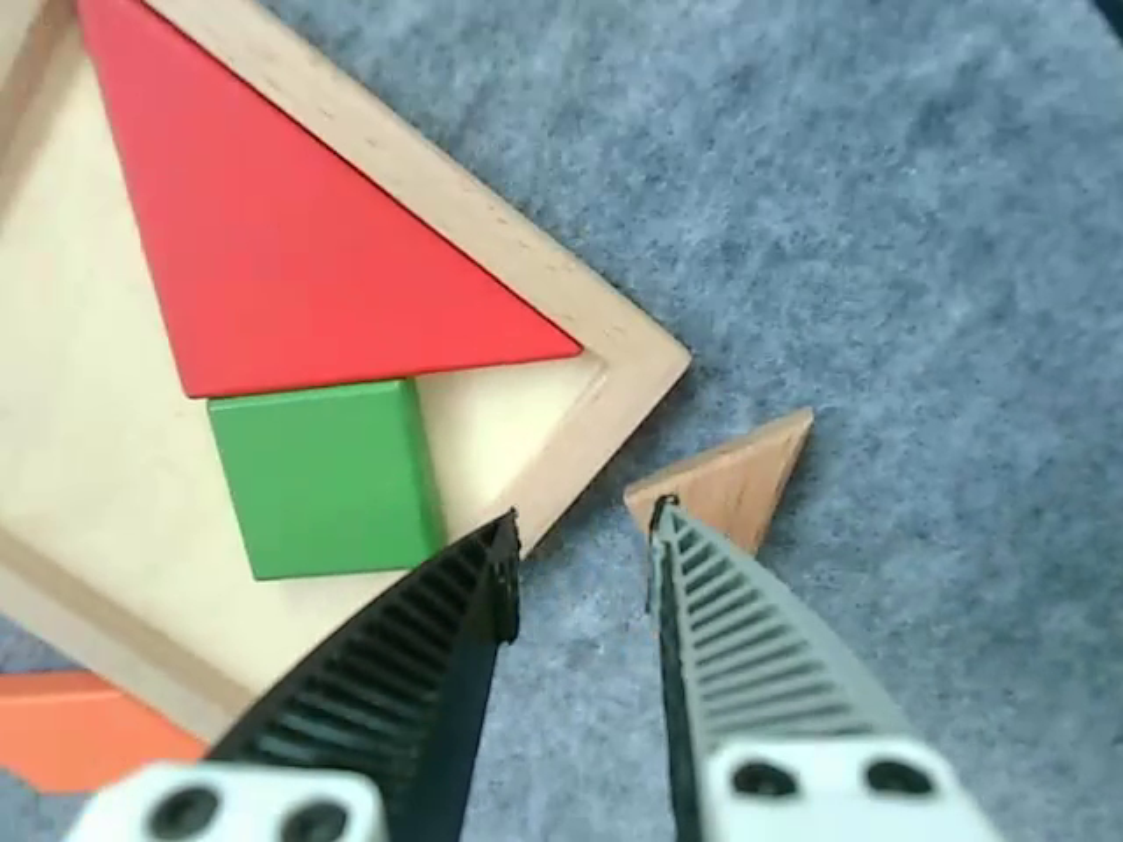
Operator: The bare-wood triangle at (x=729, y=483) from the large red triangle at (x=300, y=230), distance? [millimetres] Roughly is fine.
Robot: 81 mm
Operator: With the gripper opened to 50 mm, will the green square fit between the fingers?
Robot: yep
